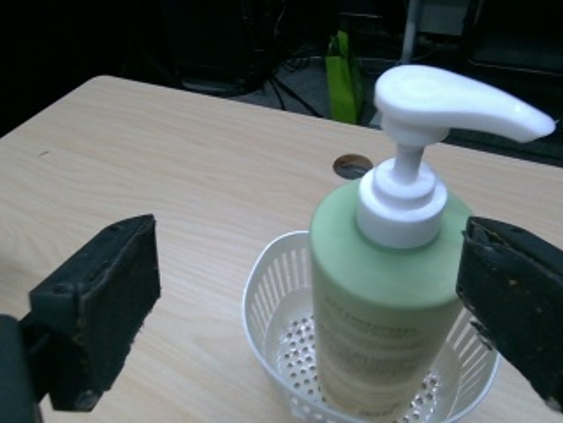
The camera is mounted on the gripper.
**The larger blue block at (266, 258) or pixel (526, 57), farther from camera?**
I can't find the larger blue block in this picture.

**Say the depth of the small white perforated basket at (271, 298). [inches]**
roughly 12.7 inches

**camera to the pale green pump bottle at (380, 298) distance pls
[inches]**
roughly 5.9 inches

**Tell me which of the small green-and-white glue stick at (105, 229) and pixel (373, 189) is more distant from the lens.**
I can't tell, because I don't see any small green-and-white glue stick.

**Would you say pixel (317, 104) or pixel (236, 268) is farther from the camera?**
pixel (317, 104)

